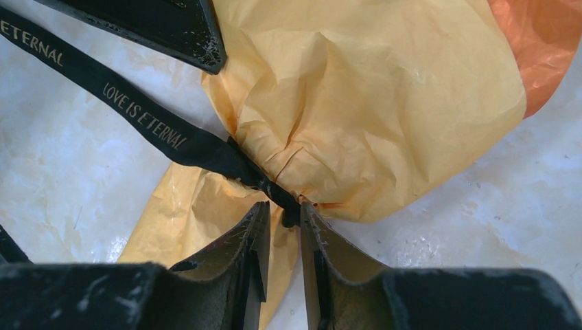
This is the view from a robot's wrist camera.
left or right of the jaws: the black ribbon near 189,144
I'm going with left.
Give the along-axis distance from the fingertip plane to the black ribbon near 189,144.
About 35 millimeters along the axis.
